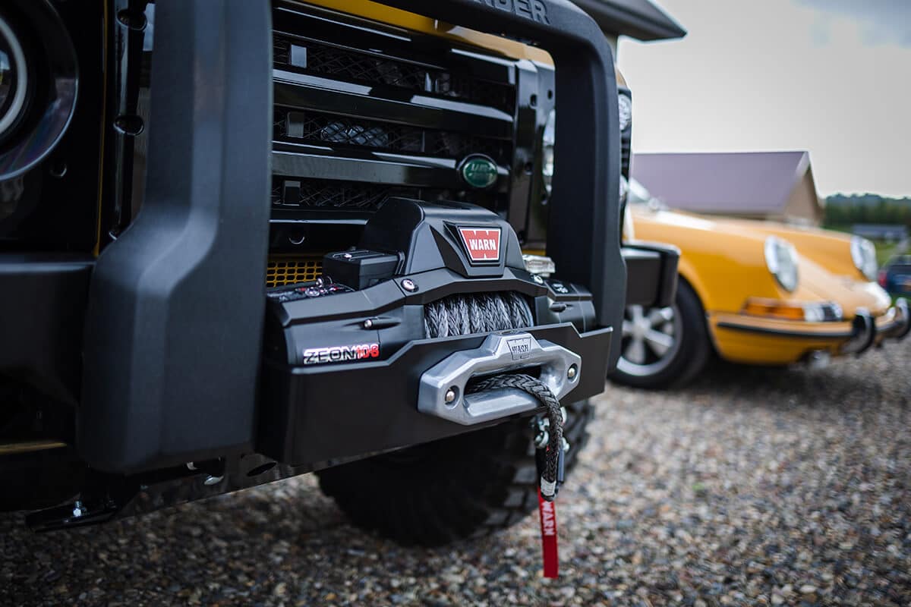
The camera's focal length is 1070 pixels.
Of the two, the black plastic bumper cover @ <386, 400> and the off-road tire @ <451, 482>, which is closest to the camera? The black plastic bumper cover is nearer.
teleop here, will the off-road tire @ <451, 482> fit between the pads at 0.4 meters open? Answer yes or no. Yes
Please determine how far apart the off-road tire @ <451, 482> and the winch control box @ <360, 267> are. [m] Best guess: 1.11 meters.
